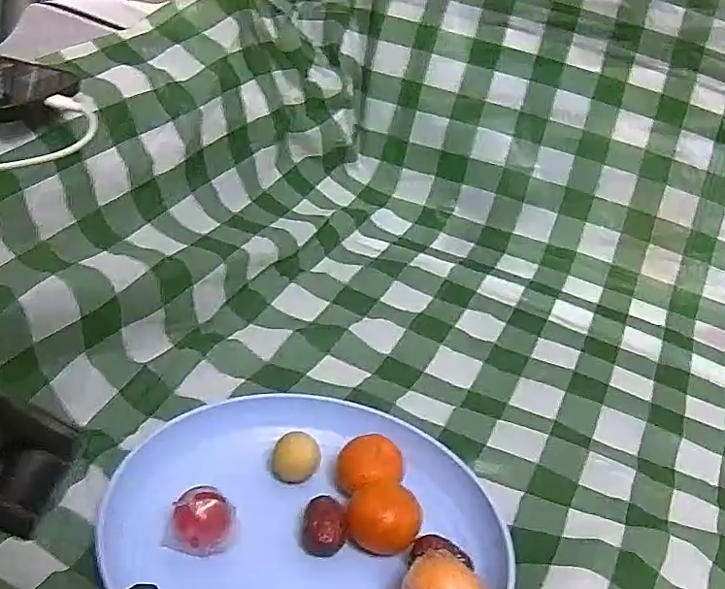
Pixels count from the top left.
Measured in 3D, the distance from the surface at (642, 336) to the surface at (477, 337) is 15 cm.
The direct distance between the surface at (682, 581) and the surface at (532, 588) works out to 10 cm.
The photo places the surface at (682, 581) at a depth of 35 cm.
